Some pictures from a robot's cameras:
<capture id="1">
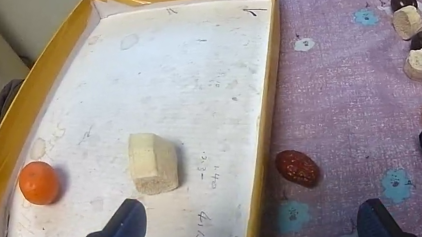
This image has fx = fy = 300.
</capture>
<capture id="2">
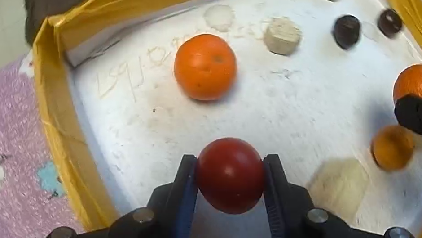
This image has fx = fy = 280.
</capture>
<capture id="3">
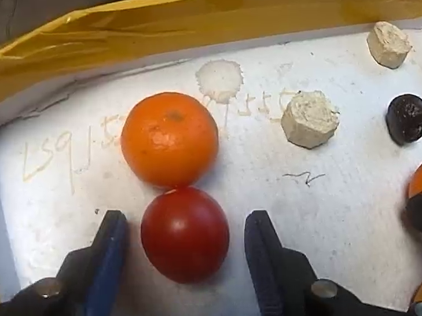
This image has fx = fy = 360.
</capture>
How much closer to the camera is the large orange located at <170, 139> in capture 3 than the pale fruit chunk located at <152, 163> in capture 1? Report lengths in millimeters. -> 59 mm
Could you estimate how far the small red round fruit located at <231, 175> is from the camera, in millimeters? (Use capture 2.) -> approx. 101 mm
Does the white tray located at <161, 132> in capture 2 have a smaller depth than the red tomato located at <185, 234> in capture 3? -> no
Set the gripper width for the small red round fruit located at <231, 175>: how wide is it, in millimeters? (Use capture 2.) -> approx. 27 mm
